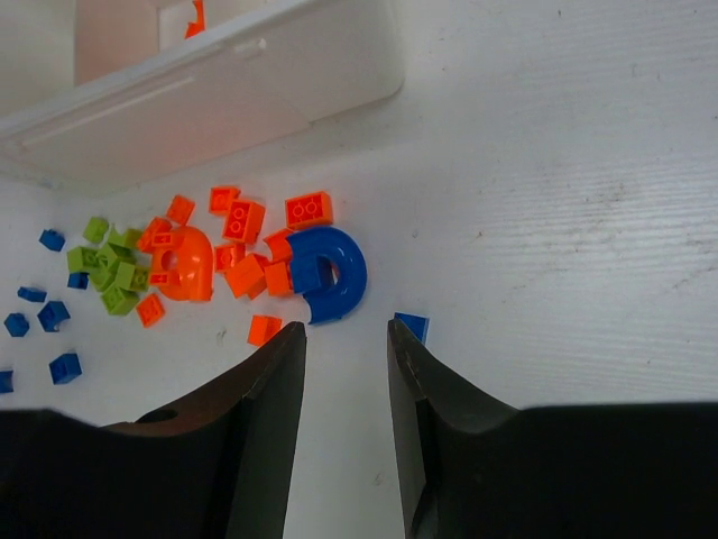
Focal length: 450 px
Looking from the camera, should the label 'the lime green brick at x=118, y=300 is on the left of the small orange brick at x=265, y=326' be rejected? Answer: no
To retreat from the lime green brick at x=118, y=300, should a gripper at the image's centre head left or right in the picture? Answer: right
